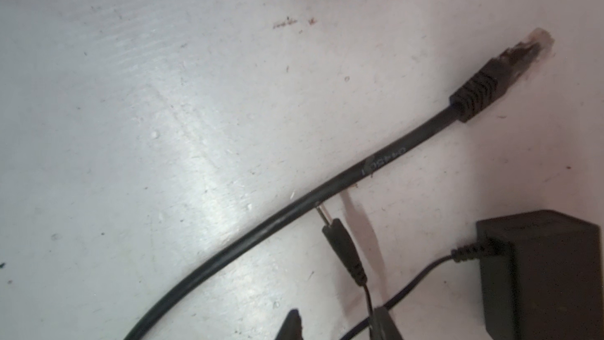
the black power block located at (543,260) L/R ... right
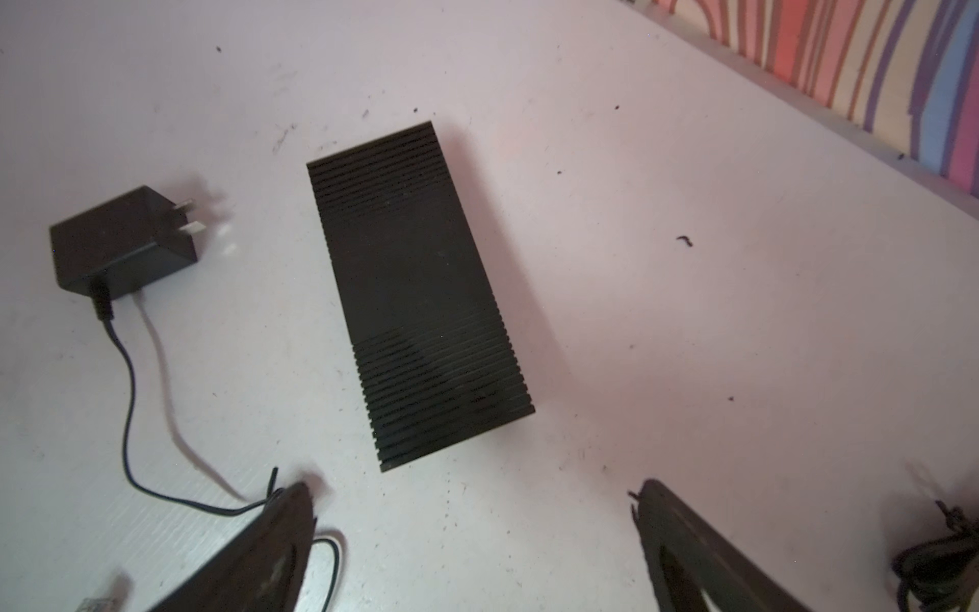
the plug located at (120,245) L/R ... left
